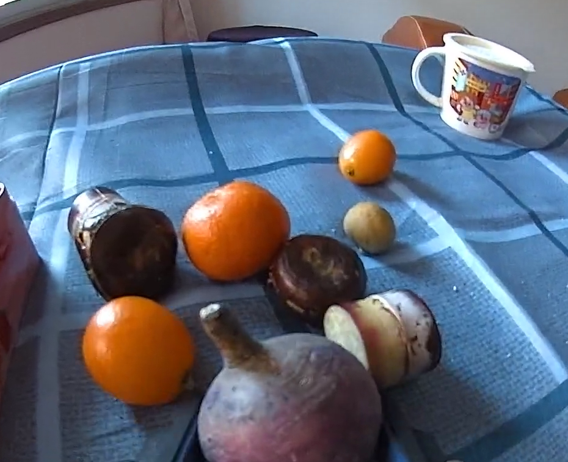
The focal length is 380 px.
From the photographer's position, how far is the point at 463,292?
16.8 cm

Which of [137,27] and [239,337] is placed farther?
[137,27]

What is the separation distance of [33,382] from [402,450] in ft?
0.450

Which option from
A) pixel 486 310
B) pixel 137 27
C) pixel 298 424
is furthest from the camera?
pixel 137 27

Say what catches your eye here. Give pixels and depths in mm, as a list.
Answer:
- blue checked tablecloth (514, 265): 190 mm
- large purple radish (291, 418): 72 mm
- small brown fruit (368, 228): 179 mm

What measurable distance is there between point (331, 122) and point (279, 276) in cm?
21.5

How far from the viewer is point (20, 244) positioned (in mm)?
153

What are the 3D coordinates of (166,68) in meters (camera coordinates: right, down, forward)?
(-0.112, -0.162, 0.329)

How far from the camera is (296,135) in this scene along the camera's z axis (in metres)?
0.295

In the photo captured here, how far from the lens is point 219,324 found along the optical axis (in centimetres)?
8.1

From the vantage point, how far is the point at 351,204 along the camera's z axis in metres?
0.221

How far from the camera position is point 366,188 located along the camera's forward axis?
0.779 ft

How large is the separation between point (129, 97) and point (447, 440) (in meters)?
0.343

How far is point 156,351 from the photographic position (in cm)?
10.7

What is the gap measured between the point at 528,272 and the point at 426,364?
0.125 meters

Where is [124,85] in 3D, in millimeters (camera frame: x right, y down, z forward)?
(-147, -142, 311)

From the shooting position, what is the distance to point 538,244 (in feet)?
0.697

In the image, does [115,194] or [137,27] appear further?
[137,27]
